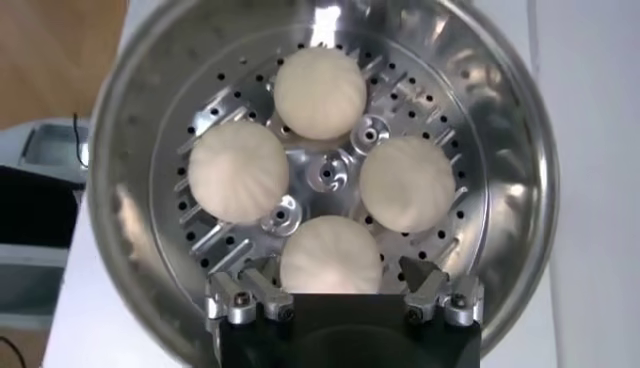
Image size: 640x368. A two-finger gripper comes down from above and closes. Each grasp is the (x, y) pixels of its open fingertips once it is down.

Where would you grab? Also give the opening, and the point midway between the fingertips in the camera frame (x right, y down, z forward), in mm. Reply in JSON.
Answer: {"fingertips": [[191, 209], [289, 140]], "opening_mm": 90, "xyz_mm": [-62, -8, 250]}

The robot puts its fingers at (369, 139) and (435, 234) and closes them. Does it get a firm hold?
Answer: Yes

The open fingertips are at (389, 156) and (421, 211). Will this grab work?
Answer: No

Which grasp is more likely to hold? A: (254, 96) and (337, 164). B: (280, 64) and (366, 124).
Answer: B

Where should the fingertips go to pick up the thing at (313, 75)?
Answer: [[265, 92], [372, 106]]

